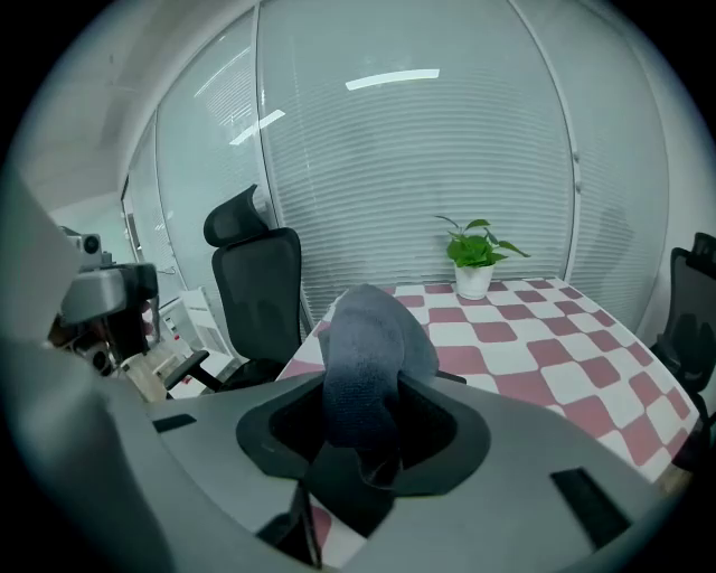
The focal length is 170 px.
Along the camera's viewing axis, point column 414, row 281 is 588 mm out.
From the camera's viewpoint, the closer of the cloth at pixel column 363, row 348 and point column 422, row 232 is the cloth at pixel column 363, row 348.
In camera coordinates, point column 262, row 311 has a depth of 567 mm.
